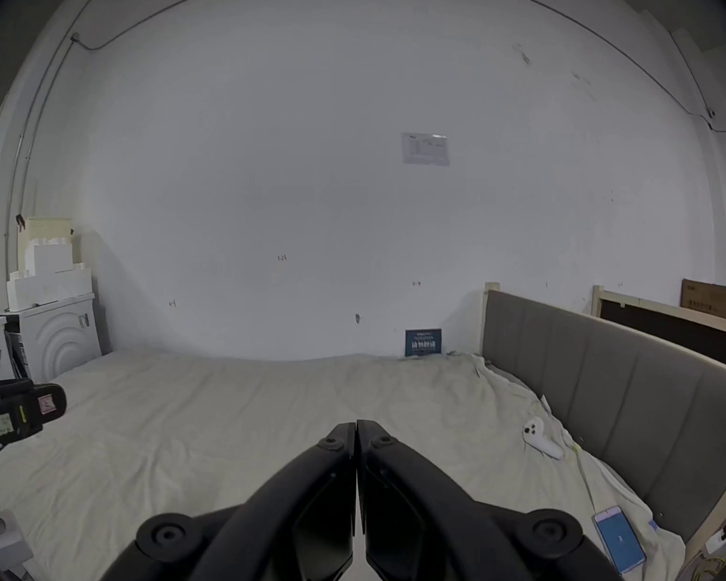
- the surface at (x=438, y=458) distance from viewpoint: 50.6 centimeters
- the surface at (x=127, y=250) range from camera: 114.1 centimeters
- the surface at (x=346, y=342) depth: 123.4 centimeters
